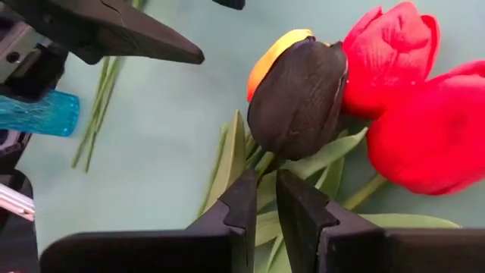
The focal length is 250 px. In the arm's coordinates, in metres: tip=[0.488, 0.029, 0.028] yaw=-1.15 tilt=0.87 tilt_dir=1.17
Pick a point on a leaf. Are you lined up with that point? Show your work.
Leaf: at (304, 167)
Going straight down, the gripper lands at: (298, 180)
Gap right in the image ≈ 0.009 m
Gap up in the image ≈ 0.006 m
Image right, in the arm's axes = (cos(yaw), sin(yaw)) = (cos(-1.15), sin(-1.15)) = (0.408, -0.913)
Image up, in the arm's axes = (-sin(yaw), cos(yaw)) = (0.913, 0.408)
Move = gap right × image right + gap up × image up = 0.009 × (0.408, -0.913) + 0.006 × (0.913, 0.408) = (0.009, -0.006) m
Target = tip + move = (0.488, 0.029) + (0.009, -0.006) = (0.497, 0.023) m
Distance to move = √(0.009² + (-0.006)²) = 0.011 m
Lined up (within 0.02 m)? 0.011 < 0.02, so yes
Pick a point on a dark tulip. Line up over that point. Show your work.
Dark tulip: at (293, 112)
Going straight down, the gripper lands at: (298, 180)
Gap right in the image ≈ 0.021 m (measured in the arm's xy plane; from this camera angle, the point appears left of the landing spot)
Gap up in the image ≈ 0.021 m
Image right, in the arm's axes = (cos(yaw), sin(yaw)) = (cos(-1.15), sin(-1.15)) = (0.408, -0.913)
Image up, in the arm's axes = (-sin(yaw), cos(yaw)) = (0.913, 0.408)
Move = gap right × image right + gap up × image up = 0.021 × (0.408, -0.913) + 0.021 × (0.913, 0.408) = (0.028, -0.011) m
Target = tip + move = (0.488, 0.029) + (0.028, -0.011) = (0.516, 0.018) m
Distance to move = √(0.028² + (-0.011)²) = 0.030 m
Already lined up (within 0.02 m)? 0.030 ≥ 0.02, so no
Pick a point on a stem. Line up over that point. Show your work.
Stem: at (377, 181)
Going straight down, the gripper lands at: (298, 180)
Gap right in the image ≈ 0.039 m
Gap up in the image ≈ -0.002 m
Image right, in the arm's axes = (cos(yaw), sin(yaw)) = (cos(-1.15), sin(-1.15)) = (0.408, -0.913)
Image up, in the arm's axes = (-sin(yaw), cos(yaw)) = (0.913, 0.408)
Move = gap right × image right + gap up × image up = 0.039 × (0.408, -0.913) + (-0.002) × (0.913, 0.408) = (0.014, -0.036) m
Target = tip + move = (0.488, 0.029) + (0.014, -0.036) = (0.502, -0.007) m
Distance to move = √(0.014² + (-0.036)²) = 0.039 m
Already lined up (within 0.02 m)? 0.039 ≥ 0.02, so no
